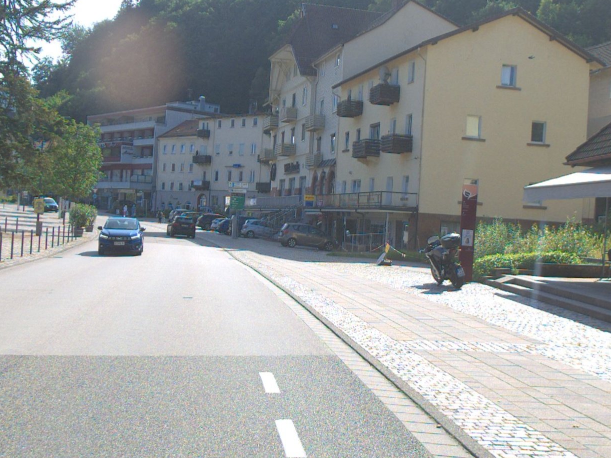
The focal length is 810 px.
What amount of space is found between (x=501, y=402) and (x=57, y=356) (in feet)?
16.0

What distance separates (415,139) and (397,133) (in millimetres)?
2891

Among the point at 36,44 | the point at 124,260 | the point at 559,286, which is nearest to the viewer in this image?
the point at 559,286

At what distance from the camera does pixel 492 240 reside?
108 ft

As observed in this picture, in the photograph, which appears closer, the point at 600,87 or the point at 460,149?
the point at 460,149

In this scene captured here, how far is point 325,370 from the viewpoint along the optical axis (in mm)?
8565

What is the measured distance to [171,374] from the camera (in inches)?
317

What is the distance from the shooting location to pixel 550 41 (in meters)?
51.6

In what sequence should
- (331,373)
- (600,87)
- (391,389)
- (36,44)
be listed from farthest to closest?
1. (600,87)
2. (36,44)
3. (331,373)
4. (391,389)

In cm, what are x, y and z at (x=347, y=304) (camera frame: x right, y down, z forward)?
(80, 140, 1568)

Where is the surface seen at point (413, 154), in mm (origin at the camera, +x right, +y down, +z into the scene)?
(6665, -4386, 50462)

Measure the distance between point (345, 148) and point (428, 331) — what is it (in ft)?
172

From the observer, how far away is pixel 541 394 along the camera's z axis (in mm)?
7794

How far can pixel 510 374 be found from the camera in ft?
28.9

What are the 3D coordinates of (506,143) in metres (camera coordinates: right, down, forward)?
(12.40, -5.09, 50.78)

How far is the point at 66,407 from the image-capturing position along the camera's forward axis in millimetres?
6530

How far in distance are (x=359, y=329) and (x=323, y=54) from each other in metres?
65.8

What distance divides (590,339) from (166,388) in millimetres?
7047

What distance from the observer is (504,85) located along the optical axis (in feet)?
169

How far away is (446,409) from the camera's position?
6.86 m

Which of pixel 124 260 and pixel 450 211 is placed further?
pixel 450 211

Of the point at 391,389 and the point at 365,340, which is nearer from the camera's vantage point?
the point at 391,389

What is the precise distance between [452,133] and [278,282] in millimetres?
31092
